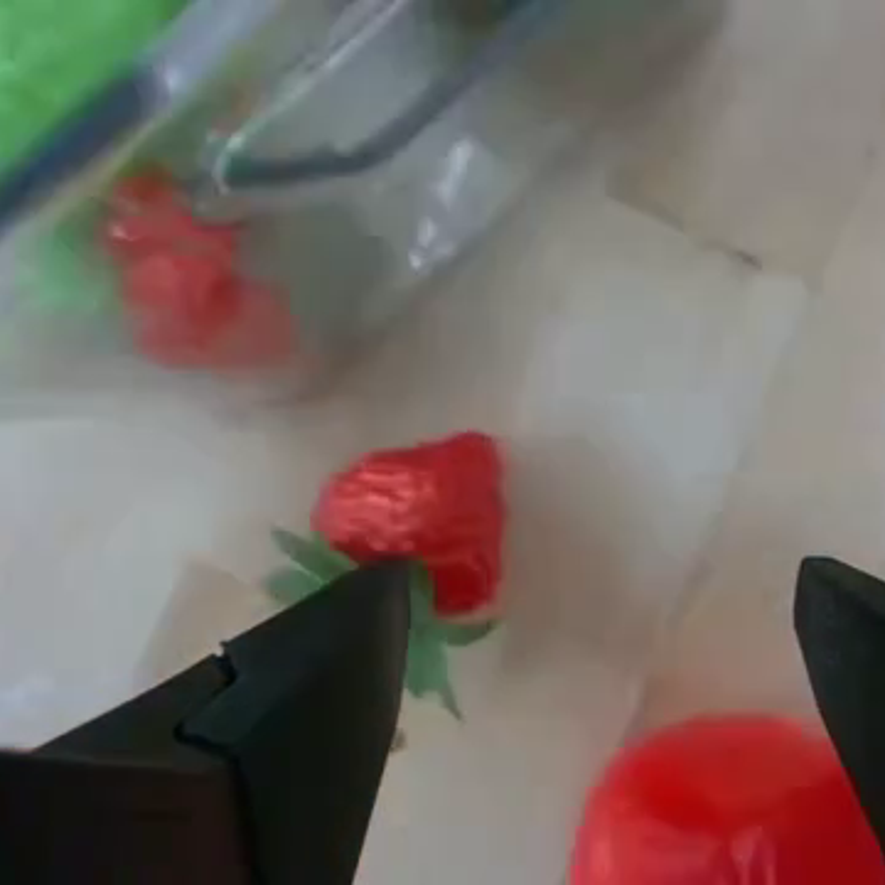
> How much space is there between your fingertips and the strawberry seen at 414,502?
~33 mm
